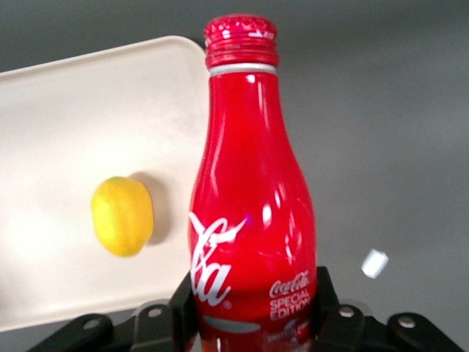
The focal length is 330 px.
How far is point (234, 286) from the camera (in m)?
0.110
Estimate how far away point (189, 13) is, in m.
0.303
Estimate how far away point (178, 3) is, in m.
0.302
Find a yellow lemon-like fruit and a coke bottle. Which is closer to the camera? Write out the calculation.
Yellow lemon-like fruit: pixel (121, 217), depth ≈ 29.9 cm
Coke bottle: pixel (248, 219), depth ≈ 10.8 cm
Depths: 10.8 < 29.9
Closer to the camera: coke bottle
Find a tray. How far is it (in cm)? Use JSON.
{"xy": [60, 93], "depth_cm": 31.9}
